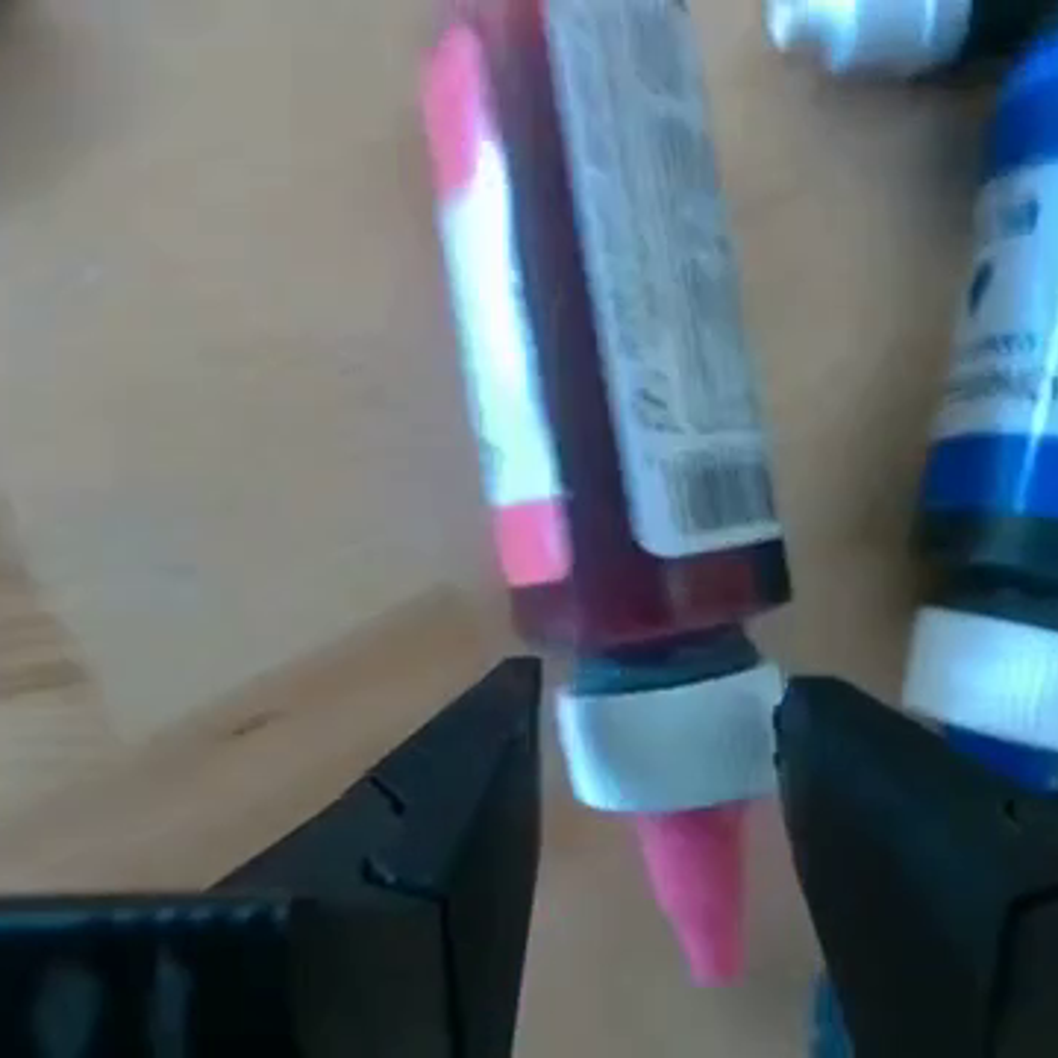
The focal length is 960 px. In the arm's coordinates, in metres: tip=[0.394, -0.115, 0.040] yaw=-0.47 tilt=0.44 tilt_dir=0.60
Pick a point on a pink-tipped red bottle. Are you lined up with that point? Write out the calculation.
Pink-tipped red bottle: at (627, 483)
Spot straight below the gripper: (669, 704)
Gap right in the image ≈ -0.005 m
Gap up in the image ≈ 0.025 m
Image right, in the arm's axes = (cos(yaw), sin(yaw)) = (cos(-0.47), sin(-0.47)) = (0.892, -0.453)
Image up, in the arm's axes = (-sin(yaw), cos(yaw)) = (0.453, 0.892)
Move = gap right × image right + gap up × image up = -0.005 × (0.892, -0.453) + 0.025 × (0.453, 0.892) = (0.007, 0.025) m
New position = tip + move = (0.394, -0.115) + (0.007, 0.025) = (0.401, -0.090) m
Length of the move = √(0.007² + 0.025²) = 0.026 m
Lined up (within 0.02 m)? 0.026 ≥ 0.02, so no
